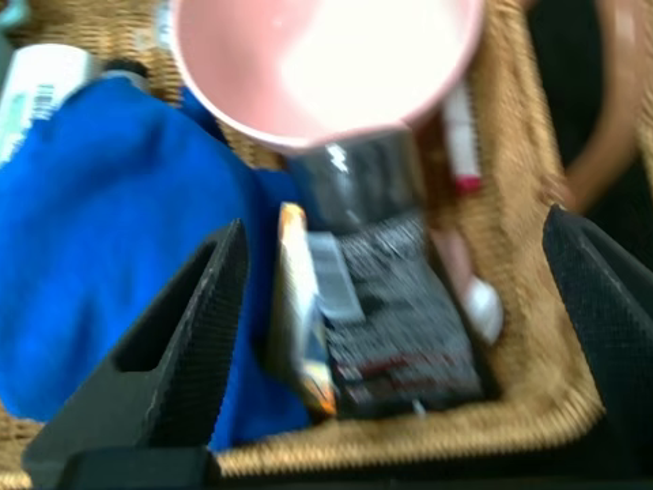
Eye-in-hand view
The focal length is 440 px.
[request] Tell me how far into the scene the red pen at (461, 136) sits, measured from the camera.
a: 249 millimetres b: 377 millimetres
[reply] a
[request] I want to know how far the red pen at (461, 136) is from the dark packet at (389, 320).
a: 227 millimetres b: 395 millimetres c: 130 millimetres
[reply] c
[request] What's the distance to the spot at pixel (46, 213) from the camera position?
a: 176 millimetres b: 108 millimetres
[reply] a
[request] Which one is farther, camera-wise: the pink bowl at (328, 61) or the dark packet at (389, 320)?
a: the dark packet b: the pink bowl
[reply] b
